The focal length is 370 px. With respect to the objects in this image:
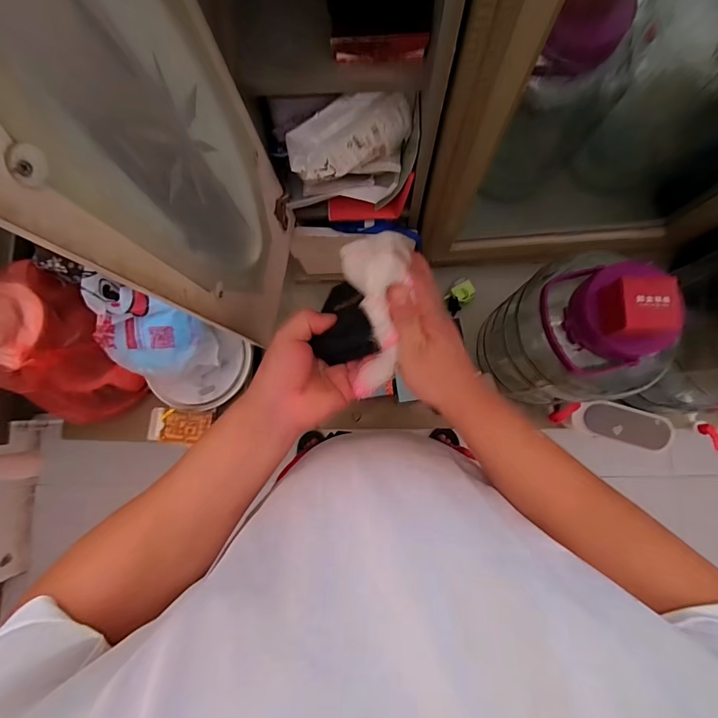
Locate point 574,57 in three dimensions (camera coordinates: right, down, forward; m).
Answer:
(0.313, -0.437, 0.543)

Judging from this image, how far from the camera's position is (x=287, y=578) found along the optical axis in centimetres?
21.1

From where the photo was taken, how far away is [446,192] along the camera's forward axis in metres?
0.53

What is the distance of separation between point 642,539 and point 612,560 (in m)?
0.03

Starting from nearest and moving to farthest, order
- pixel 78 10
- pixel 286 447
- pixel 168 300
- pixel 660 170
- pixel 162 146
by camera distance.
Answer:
pixel 78 10, pixel 162 146, pixel 168 300, pixel 286 447, pixel 660 170

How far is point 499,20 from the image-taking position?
0.29 meters

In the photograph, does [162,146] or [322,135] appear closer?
[162,146]

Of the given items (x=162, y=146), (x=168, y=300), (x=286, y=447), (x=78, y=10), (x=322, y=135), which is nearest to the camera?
(x=78, y=10)

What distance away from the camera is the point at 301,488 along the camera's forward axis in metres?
0.30

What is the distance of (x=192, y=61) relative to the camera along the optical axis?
11.08 inches

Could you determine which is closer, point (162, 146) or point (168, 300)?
point (162, 146)

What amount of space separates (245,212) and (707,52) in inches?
33.31

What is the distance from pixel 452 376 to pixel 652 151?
2.675 feet

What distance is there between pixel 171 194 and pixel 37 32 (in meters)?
0.11

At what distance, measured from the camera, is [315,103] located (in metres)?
0.46

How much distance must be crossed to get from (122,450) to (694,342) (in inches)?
67.49

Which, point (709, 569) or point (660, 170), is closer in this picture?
point (709, 569)

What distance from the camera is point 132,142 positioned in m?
0.23

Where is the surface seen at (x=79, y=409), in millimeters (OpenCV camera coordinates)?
(-472, 86, 633)

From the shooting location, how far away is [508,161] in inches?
29.20

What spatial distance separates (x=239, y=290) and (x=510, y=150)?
0.62 metres

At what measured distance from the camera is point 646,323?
40.6 cm

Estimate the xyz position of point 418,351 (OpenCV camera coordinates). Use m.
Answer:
(0.051, -0.006, 0.316)
